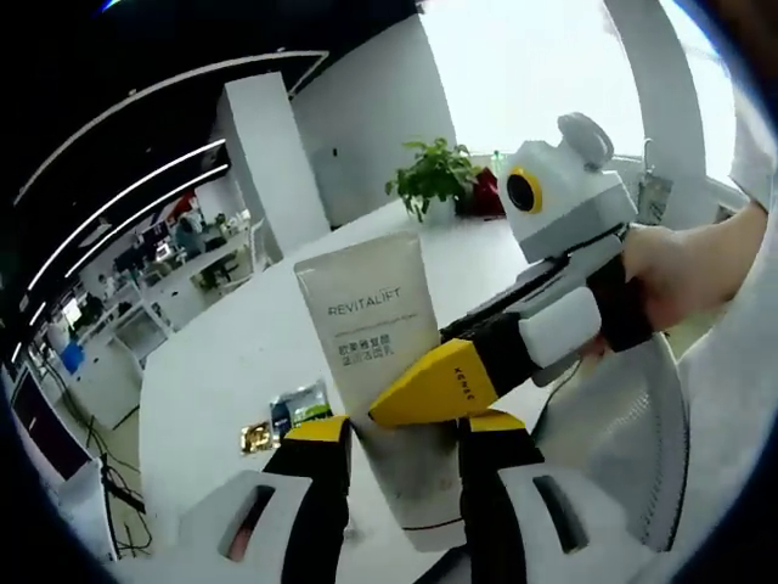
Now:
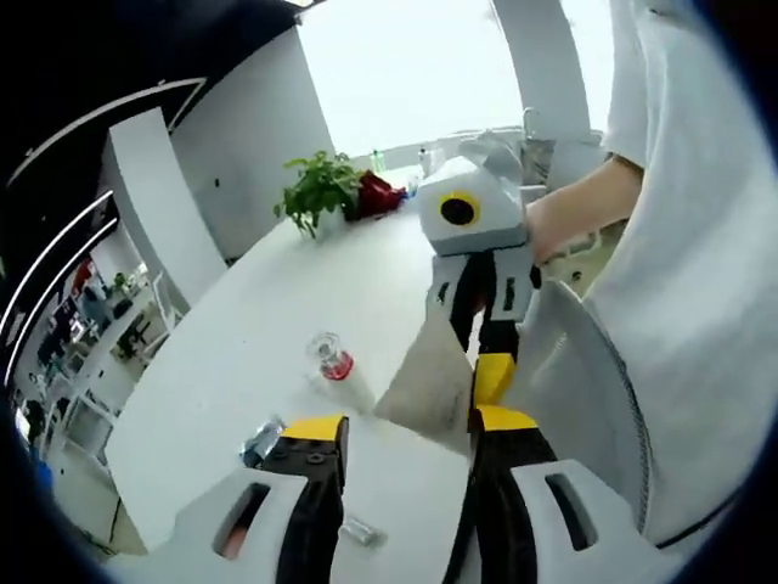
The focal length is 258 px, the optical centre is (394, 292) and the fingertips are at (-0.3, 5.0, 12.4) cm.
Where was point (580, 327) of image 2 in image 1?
[663, 387]
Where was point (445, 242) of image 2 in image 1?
[529, 243]
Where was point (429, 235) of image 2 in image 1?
[515, 232]
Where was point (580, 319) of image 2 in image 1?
[665, 375]
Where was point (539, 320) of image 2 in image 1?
[621, 368]
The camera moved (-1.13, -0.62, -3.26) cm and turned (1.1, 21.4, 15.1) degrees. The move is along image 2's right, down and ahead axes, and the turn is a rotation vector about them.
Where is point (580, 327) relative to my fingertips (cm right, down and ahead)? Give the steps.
Same point in image 1: (663, 387)
Lens distortion: too large to triangulate
Estimated depth ≈ 20.3 cm
Right of the camera ≈ 18.2 cm
Down from the camera ≈ 3.5 cm
From the fingertips = (right, down, depth) - fingertips = (18.2, 3.5, 20.3) - (-0.3, 5.0, 12.4) = (18.5, -1.5, 7.9) cm
Would the fingertips close on that exact spot? no
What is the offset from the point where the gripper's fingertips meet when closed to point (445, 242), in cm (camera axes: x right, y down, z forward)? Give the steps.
Same point in image 1: (529, 243)
Lens distortion: too large to triangulate
Estimated depth ≈ 19.2 cm
Right of the camera = (x - centre x) · depth / focal length = (445 - 394) · 19.2 / 258 = 3.8 cm
Down from the camera = (y - centre y) · depth / focal length = (242 - 292) · 19.2 / 258 = -3.7 cm
From the fingertips = (right, down, depth) - fingertips = (3.8, -3.7, 19.2) - (-0.3, 5.0, 12.4) = (4.1, -8.7, 6.8) cm
Would the fingertips close on that exact spot? no
